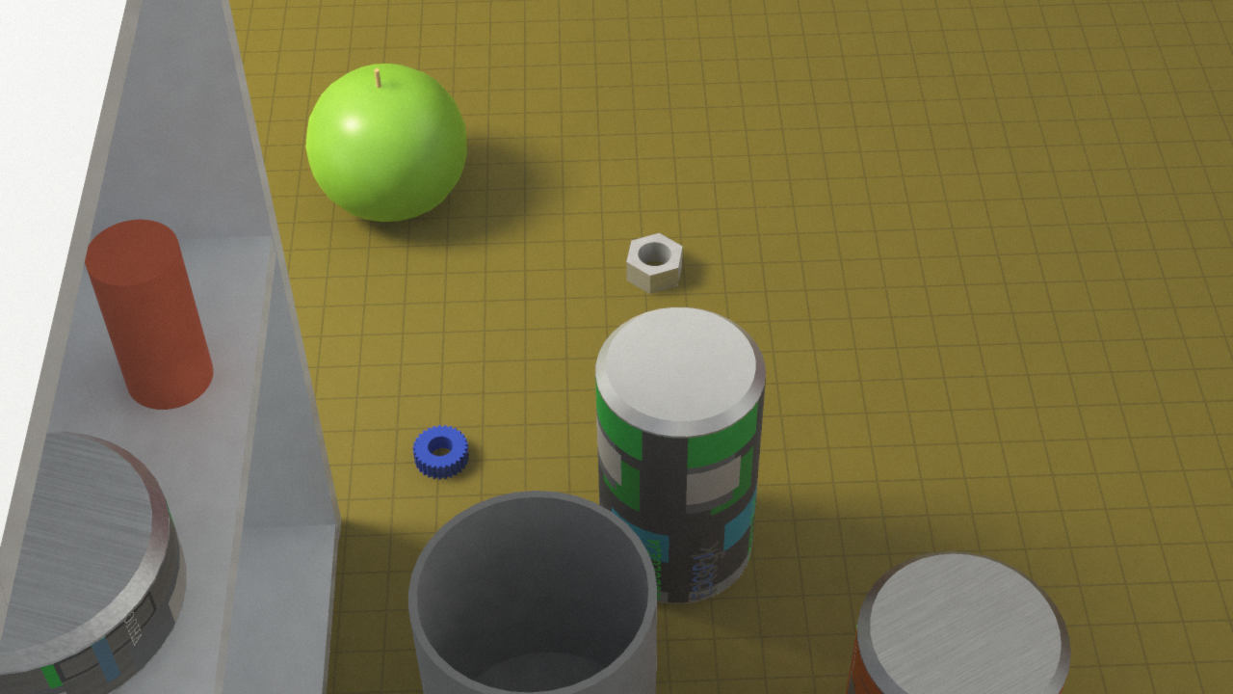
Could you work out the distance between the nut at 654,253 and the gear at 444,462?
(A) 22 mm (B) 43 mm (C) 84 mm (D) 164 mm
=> D
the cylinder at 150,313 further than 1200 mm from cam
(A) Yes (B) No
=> B
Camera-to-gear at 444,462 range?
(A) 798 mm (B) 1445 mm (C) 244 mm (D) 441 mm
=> A
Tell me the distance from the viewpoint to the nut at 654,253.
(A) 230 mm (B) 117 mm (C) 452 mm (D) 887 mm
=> D
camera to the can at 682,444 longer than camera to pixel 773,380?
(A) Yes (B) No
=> B
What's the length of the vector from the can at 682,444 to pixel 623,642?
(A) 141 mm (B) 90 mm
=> B
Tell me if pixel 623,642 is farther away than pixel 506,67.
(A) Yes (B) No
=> B
